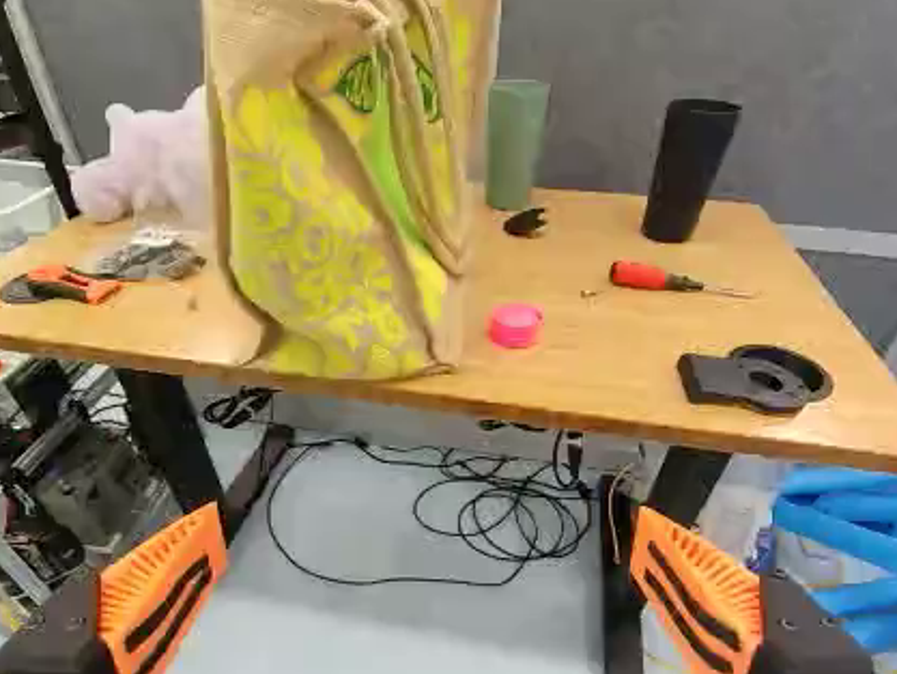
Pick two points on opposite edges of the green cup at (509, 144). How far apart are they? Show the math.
True size ≈ 7.8 cm
Opposite edges: (488, 143), (539, 146)
Size in the image = √((539 - 488)² + (146 - 143)²) = 51 px
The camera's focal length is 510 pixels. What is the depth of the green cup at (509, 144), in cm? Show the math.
Distance = focal length · true size / size in the image = 510 · 7.8 / 51 = 78.0 cm
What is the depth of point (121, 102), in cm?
96.4
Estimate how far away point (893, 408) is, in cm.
47.3
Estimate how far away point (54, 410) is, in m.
0.906
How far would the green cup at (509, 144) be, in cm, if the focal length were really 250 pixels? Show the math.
Distance = focal length · true size / size in the image = 250 · 7.8 / 51 = 38.2 cm
